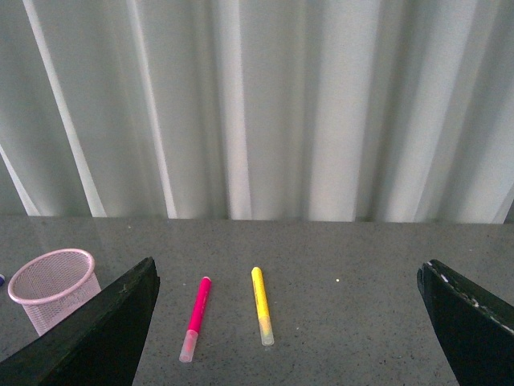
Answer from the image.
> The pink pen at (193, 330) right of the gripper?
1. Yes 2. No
2
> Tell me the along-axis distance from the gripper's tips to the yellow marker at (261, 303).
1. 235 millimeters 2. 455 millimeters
1
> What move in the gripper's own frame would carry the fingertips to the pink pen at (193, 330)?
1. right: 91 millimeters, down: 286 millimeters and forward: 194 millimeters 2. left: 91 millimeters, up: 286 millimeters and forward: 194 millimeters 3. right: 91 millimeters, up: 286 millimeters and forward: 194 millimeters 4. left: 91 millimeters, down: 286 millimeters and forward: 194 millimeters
4
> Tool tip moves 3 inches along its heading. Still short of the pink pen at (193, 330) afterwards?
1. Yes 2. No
1
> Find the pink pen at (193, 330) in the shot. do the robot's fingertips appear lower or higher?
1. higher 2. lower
1
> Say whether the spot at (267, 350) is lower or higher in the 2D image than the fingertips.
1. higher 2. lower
2
